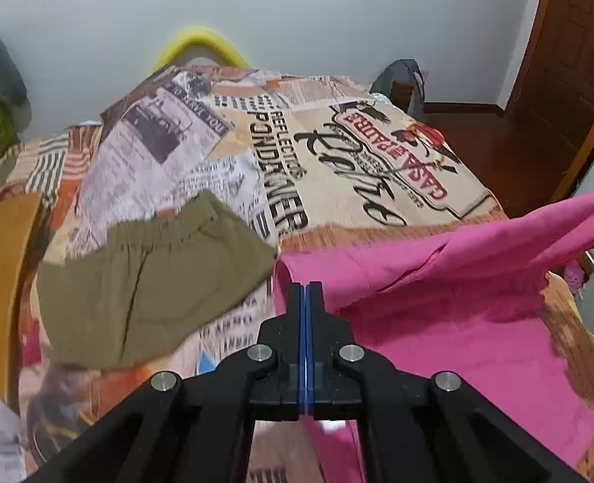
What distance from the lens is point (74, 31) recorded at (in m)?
0.826

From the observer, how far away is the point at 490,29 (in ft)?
4.426

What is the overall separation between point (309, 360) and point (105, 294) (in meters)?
0.362

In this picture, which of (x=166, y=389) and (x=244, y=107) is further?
(x=244, y=107)

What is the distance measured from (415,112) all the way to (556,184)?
106.5cm

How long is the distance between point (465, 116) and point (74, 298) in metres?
2.293

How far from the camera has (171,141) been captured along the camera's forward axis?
0.504 metres

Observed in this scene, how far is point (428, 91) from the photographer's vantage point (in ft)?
5.459

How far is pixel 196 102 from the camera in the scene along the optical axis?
0.530m

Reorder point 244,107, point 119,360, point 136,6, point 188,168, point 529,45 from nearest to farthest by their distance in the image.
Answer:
point 119,360, point 188,168, point 244,107, point 136,6, point 529,45

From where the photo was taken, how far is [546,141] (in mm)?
1513

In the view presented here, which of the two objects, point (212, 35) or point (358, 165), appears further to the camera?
point (212, 35)

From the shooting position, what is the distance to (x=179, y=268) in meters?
0.386

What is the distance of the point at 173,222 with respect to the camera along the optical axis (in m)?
0.435

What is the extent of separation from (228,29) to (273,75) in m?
0.774

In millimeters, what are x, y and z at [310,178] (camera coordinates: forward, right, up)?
(438, 19, 90)

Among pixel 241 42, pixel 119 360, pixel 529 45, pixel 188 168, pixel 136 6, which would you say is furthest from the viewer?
pixel 529 45

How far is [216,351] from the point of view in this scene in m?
0.276

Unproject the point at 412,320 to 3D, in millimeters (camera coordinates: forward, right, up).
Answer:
(236, 95, -67)

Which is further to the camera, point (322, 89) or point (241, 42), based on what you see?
point (241, 42)

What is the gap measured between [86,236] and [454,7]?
1974 mm

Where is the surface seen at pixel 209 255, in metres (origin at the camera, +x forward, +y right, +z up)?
(0.394, -0.115, -0.019)

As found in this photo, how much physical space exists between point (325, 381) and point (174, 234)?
0.392 m
